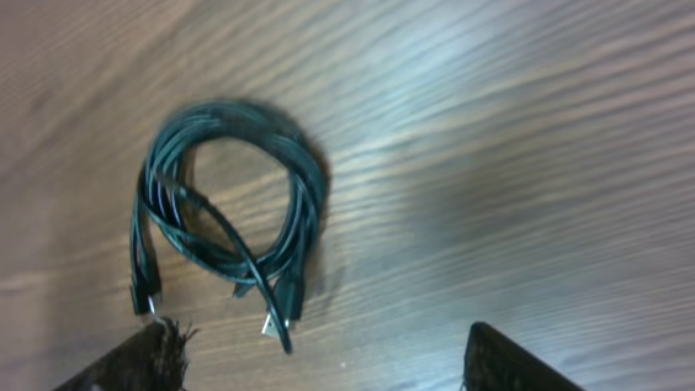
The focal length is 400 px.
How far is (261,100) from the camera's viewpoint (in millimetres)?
252

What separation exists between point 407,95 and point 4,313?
16.07 inches

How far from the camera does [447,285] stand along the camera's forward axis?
0.815 ft

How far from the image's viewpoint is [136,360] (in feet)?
0.235

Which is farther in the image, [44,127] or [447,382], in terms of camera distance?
[44,127]

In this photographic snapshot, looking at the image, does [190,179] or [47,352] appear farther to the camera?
[47,352]

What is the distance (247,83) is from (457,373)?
0.753 ft

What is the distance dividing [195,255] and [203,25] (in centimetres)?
15.3

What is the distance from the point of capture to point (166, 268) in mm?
298

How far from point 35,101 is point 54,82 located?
27 mm

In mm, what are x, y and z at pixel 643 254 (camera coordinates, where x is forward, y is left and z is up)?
(219, -159, -32)

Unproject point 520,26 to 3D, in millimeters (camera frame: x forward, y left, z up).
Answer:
(210, -90, 88)

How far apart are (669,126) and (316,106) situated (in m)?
0.186

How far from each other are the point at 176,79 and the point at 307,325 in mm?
190

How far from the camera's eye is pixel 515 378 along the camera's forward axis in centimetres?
7.1

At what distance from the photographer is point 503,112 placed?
221mm

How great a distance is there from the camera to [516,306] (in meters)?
0.241

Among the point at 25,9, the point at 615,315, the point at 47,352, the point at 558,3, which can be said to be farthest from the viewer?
the point at 47,352

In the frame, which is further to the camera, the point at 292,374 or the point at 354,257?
the point at 292,374

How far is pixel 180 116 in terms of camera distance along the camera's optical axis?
263 millimetres

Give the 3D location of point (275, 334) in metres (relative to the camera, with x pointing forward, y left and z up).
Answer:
(0.287, 0.052, -0.101)

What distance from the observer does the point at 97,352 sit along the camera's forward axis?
1.098ft

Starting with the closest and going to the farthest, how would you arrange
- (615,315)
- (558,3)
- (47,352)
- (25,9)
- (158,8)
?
(558,3), (615,315), (158,8), (25,9), (47,352)
